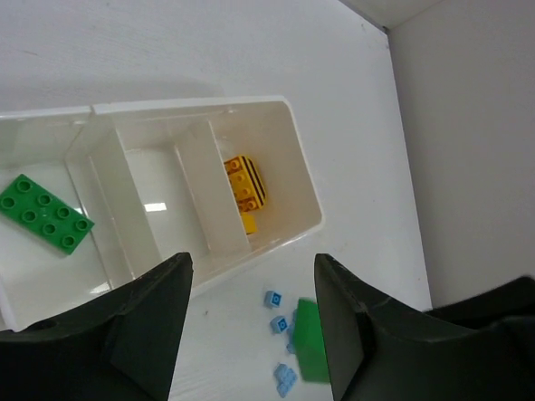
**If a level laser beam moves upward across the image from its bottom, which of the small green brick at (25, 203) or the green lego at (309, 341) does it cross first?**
the green lego

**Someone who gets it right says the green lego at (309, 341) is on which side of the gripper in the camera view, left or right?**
right

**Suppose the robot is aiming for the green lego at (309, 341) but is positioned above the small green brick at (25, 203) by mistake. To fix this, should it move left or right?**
right

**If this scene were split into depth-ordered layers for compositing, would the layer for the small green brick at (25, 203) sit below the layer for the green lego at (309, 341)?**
no

